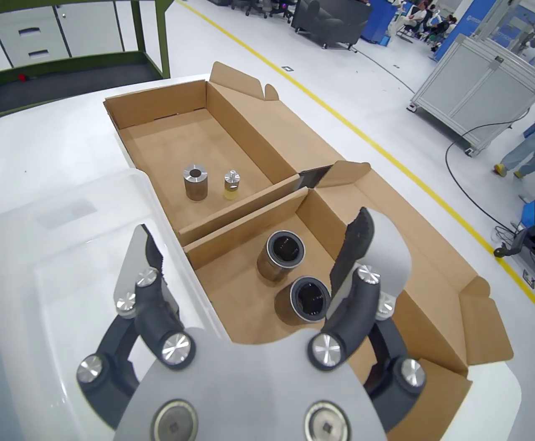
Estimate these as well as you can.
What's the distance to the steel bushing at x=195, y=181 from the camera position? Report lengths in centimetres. 31.4 cm.
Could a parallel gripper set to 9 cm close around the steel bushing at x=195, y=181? Yes.
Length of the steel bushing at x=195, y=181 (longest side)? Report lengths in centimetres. 6.0 cm.
